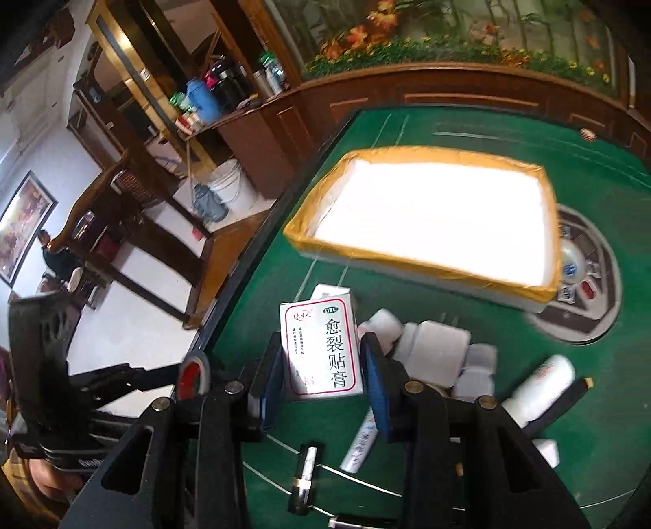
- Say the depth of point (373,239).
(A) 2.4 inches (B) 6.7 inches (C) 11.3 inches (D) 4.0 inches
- (C)
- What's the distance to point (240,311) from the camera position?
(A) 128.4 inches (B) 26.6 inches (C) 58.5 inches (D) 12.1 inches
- (D)
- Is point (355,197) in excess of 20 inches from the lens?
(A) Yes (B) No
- (B)
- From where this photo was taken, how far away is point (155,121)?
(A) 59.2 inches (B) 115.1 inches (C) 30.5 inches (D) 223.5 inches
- (A)
